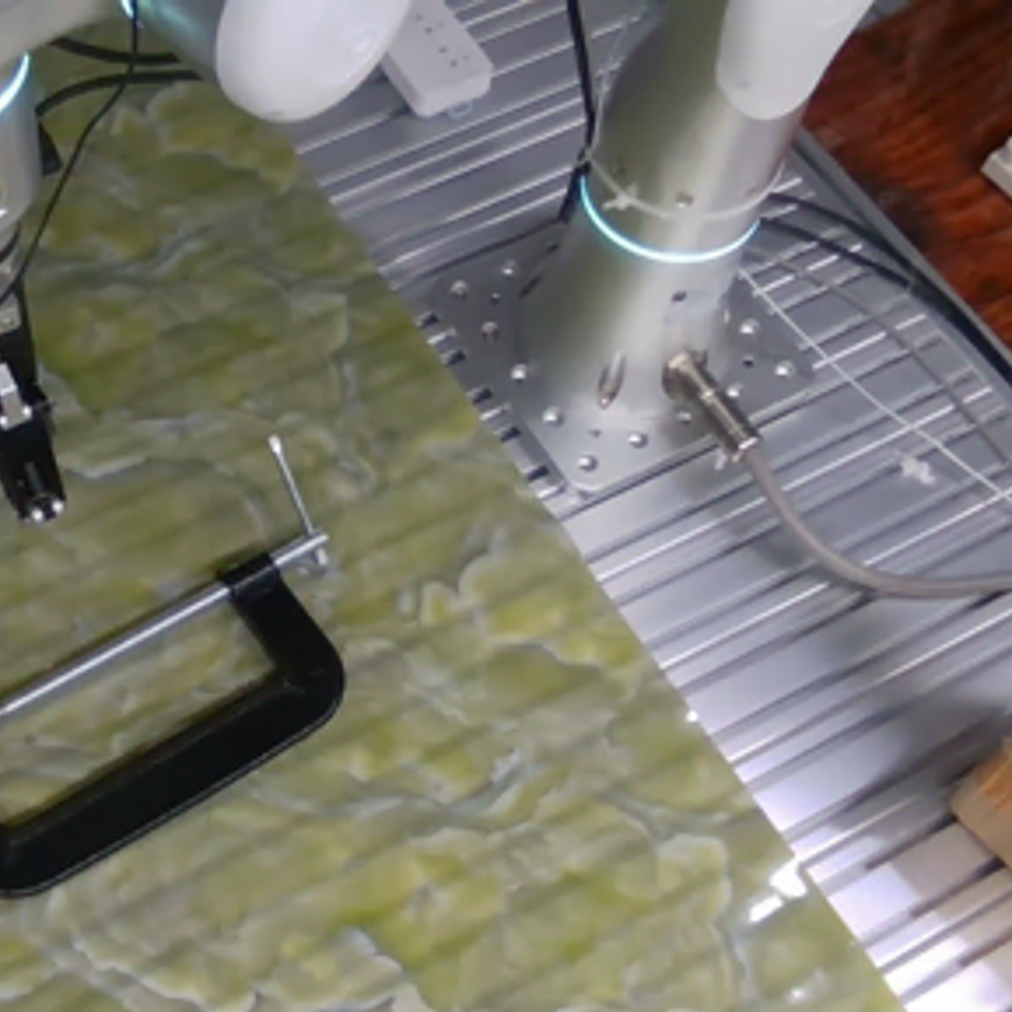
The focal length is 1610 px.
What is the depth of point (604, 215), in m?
1.089
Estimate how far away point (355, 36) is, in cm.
64.5
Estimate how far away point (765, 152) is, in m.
1.010
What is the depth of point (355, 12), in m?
0.634
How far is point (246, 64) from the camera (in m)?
0.626
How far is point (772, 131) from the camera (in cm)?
99.4
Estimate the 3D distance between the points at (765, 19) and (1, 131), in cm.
44.8
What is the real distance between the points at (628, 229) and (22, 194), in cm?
48.9
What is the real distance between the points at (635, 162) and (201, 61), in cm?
47.4
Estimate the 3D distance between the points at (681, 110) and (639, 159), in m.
0.052
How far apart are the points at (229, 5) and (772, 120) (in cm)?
49.5
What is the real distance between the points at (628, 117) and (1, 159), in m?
0.474
